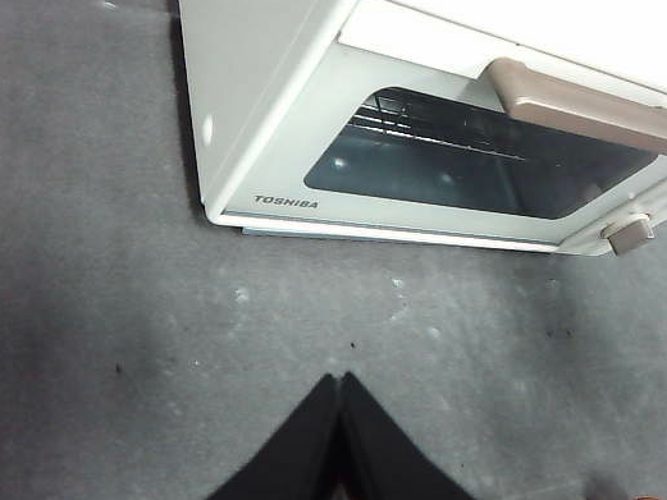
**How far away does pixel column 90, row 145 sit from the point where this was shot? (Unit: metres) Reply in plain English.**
Pixel column 90, row 145 appears at a camera distance of 0.361 m.

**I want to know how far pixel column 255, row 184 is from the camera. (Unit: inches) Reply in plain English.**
In camera coordinates, pixel column 255, row 184 has a depth of 12.6 in.

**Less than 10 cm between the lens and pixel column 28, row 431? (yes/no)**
no

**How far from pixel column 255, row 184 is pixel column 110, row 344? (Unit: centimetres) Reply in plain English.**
Between pixel column 110, row 344 and pixel column 255, row 184, the distance is 11.4 cm.

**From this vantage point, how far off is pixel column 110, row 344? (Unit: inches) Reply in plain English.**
The depth of pixel column 110, row 344 is 12.1 in.

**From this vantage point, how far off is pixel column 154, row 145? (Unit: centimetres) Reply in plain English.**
Looking through the camera, pixel column 154, row 145 is about 38.4 cm away.

